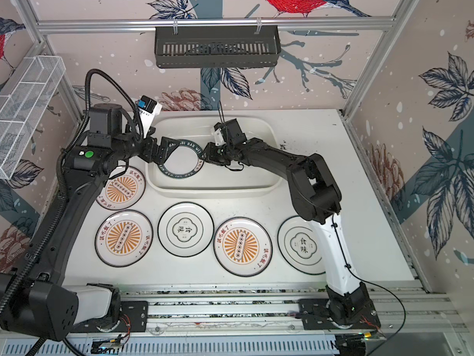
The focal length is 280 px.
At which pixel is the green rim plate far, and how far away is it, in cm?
(182, 163), 104.7 cm
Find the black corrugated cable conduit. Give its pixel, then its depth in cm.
(137, 115), 62.4 cm
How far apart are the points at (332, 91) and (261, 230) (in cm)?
68.0
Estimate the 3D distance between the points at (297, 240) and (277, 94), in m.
0.607
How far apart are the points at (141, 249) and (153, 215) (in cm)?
11.3
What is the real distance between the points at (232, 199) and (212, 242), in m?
0.173
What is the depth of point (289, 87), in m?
1.184
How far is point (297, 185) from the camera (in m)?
0.606
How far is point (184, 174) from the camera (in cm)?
100.8
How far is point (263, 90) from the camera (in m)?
1.198
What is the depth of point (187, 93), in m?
1.202
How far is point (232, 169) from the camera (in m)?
0.919
